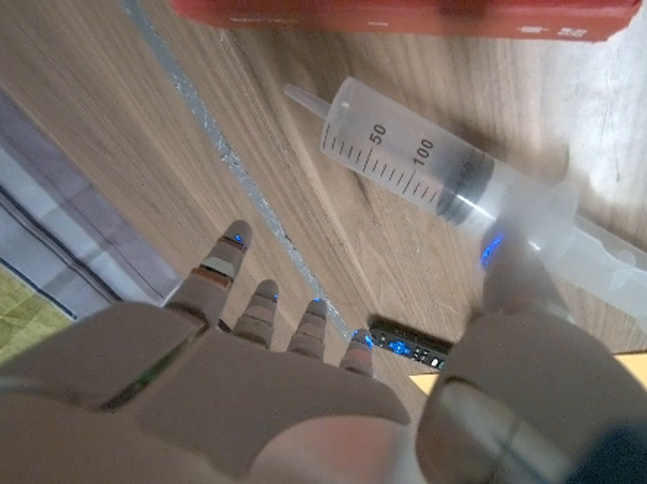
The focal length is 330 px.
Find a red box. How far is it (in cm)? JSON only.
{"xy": [587, 21], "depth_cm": 13.9}
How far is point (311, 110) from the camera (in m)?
0.231
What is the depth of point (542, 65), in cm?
18.2
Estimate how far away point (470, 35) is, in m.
0.172
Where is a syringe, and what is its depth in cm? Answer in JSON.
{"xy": [382, 139], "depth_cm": 19.9}
